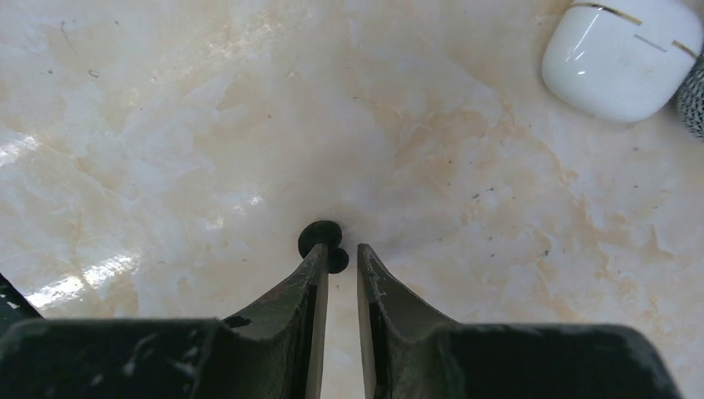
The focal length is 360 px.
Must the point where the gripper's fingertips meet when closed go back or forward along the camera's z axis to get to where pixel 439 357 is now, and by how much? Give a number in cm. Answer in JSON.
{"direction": "back", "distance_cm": 11.5}

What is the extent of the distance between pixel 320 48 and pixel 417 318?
0.112m

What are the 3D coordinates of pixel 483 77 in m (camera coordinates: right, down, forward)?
(0.055, -0.052, 0.151)

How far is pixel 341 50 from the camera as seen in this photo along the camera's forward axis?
0.143 metres

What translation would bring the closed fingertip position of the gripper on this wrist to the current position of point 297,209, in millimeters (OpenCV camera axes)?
(-21, -17, 18)

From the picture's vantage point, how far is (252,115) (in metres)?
0.150

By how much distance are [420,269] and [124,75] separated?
15.7 cm

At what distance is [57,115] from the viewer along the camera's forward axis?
14.5cm

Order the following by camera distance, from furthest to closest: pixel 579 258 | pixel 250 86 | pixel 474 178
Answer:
pixel 579 258
pixel 474 178
pixel 250 86

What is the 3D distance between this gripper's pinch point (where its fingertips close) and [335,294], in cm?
4.6

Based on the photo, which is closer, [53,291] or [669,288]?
[53,291]

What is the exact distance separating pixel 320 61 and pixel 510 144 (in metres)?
0.092

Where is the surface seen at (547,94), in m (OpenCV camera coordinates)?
(0.085, -0.047, 0.155)

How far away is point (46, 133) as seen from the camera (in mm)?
147

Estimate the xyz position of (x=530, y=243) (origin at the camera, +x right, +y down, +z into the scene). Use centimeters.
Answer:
(9.1, 2.1, 18.2)

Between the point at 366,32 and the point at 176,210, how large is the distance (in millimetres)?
113

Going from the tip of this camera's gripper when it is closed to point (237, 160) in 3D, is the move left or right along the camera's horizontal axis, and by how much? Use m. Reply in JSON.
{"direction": "left", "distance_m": 0.046}

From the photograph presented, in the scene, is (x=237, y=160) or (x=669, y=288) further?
(x=669, y=288)

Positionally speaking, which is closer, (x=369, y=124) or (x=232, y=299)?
(x=369, y=124)

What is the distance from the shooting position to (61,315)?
178 millimetres

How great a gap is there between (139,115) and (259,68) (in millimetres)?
54

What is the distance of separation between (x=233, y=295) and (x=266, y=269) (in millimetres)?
23

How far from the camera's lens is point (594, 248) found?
186mm

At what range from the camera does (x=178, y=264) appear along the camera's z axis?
173 mm

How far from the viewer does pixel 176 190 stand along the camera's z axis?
0.160m

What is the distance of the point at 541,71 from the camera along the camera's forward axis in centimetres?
14.5

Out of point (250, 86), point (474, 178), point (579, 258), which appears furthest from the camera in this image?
point (579, 258)
